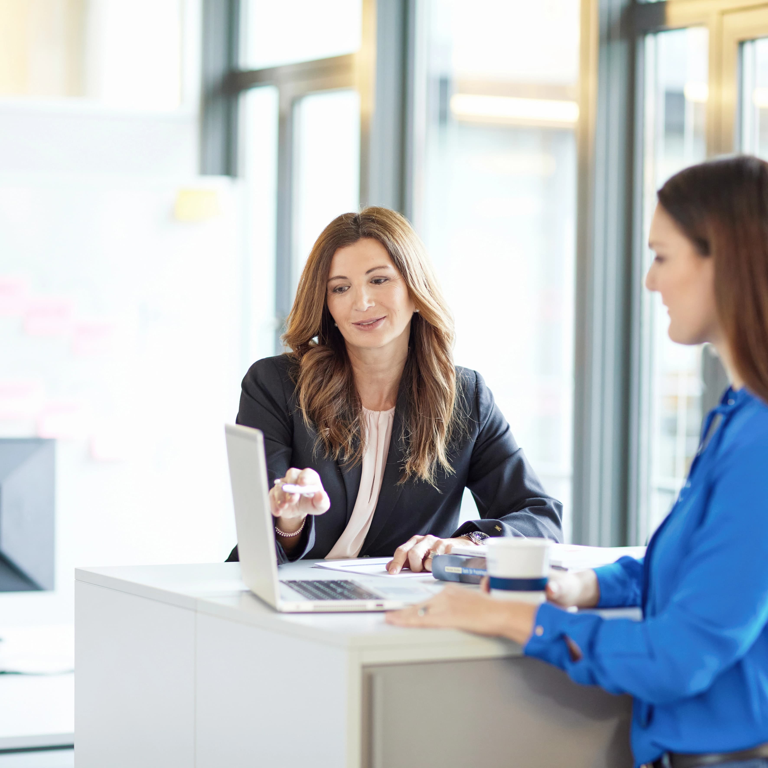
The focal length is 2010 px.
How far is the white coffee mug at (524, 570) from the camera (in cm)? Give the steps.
Edges: (486, 570), (549, 570)
Real size ≈ 8.3 cm
Size in the image = 549 - 486 = 63 px
Distance from the camera = focal length * real size / size in the image = 2010 * 8.3 / 63 = 264.8 cm
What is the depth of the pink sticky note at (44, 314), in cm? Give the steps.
Edges: (23, 316), (72, 316)
Real size ≈ 17.4 cm
Size in the image = 72 - 23 = 49 px
Distance from the camera = focal length * real size / size in the image = 2010 * 17.4 / 49 = 713.8 cm
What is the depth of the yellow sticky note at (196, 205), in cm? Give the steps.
Edges: (174, 205), (218, 205)
Real size ≈ 16.8 cm
Size in the image = 218 - 174 = 44 px
Distance from the camera = focal length * real size / size in the image = 2010 * 16.8 / 44 = 767.5 cm
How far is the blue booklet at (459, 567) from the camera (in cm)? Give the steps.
Edges: (431, 566), (486, 571)
Real size ≈ 8.8 cm
Size in the image = sqrt((486 - 431)^2 + (571 - 566)^2) = 55 px
Distance from the camera = focal length * real size / size in the image = 2010 * 8.8 / 55 = 321.6 cm
